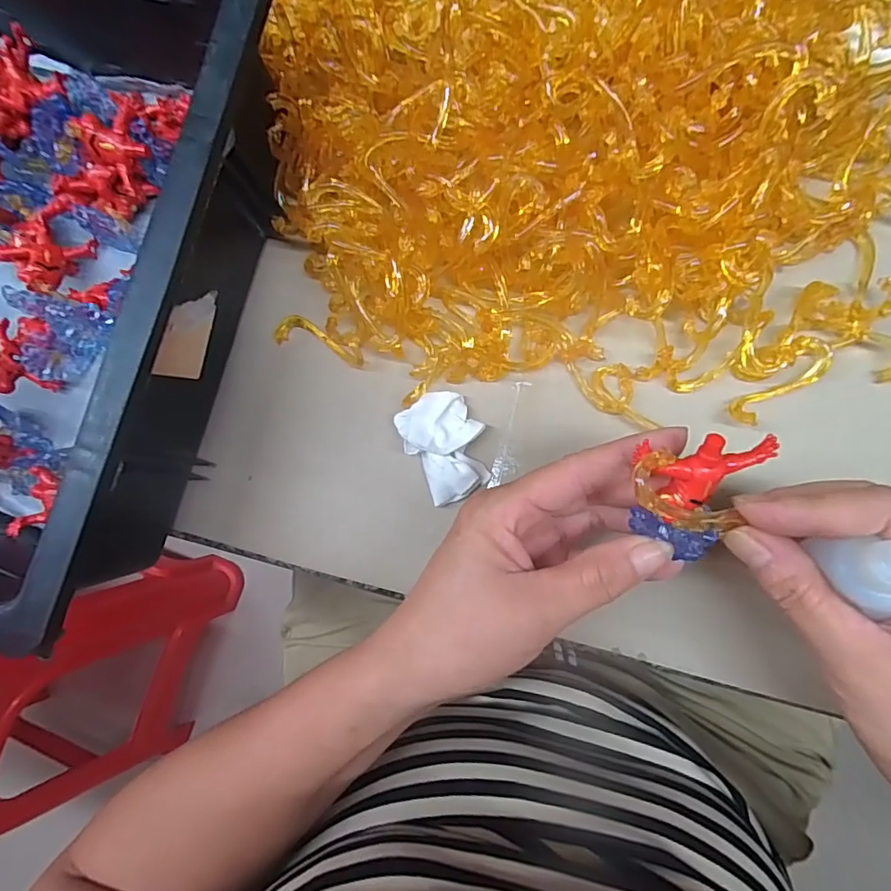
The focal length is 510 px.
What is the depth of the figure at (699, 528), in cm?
19.9
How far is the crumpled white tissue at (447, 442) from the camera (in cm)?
27.5
